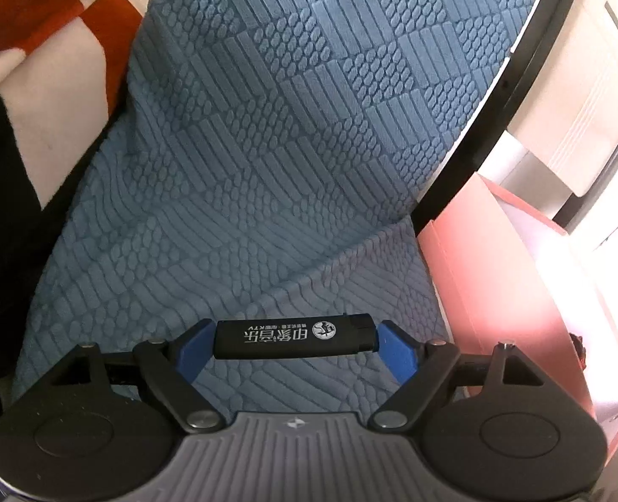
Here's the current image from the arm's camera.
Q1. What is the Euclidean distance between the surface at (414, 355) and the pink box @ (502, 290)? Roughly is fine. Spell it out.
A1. Twenty-three centimetres

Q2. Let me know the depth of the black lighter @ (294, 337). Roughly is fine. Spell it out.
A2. Thirteen centimetres

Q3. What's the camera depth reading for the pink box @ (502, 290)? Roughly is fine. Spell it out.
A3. Twenty-seven centimetres

